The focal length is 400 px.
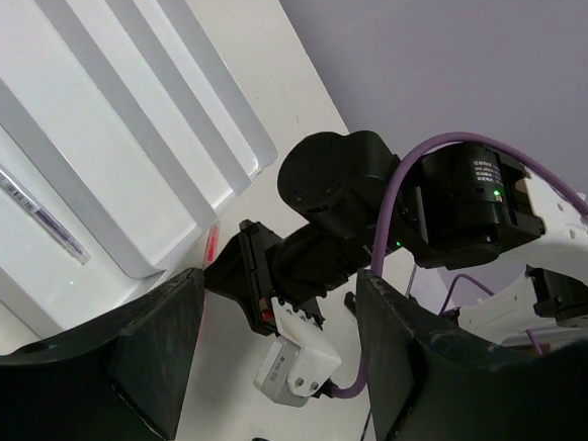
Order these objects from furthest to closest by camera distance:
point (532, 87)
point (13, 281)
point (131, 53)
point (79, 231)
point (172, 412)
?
point (532, 87) → point (131, 53) → point (79, 231) → point (13, 281) → point (172, 412)

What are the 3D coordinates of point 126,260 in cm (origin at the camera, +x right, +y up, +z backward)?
(-14.2, -3.4, -33.4)

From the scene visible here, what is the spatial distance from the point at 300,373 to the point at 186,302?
17.2 cm

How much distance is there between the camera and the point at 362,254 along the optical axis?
302 millimetres

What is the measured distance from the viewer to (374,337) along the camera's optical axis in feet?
0.358

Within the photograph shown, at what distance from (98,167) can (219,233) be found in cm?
14.6

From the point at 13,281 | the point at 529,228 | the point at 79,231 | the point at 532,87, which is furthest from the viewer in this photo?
the point at 532,87

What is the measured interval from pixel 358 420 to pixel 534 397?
0.575 m

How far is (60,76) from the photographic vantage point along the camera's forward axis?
35.2cm

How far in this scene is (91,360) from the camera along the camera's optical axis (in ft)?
0.218

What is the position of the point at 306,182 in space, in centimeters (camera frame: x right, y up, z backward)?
(0.8, 2.4, -25.3)

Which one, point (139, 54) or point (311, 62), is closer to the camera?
point (139, 54)

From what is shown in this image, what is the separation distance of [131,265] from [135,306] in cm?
25.4

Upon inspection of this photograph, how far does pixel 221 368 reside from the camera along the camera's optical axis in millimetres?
395

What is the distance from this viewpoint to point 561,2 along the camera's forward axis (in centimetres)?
65.3

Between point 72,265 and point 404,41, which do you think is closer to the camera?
point 72,265

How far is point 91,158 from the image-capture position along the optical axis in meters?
0.351

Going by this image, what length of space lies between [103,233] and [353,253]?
0.204 metres

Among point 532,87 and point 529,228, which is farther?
point 532,87

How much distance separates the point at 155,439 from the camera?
0.314 ft

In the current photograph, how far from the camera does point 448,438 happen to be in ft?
0.204

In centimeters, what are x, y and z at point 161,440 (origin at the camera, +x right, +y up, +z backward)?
(-3.4, -5.7, -10.0)

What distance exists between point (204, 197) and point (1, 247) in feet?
0.587
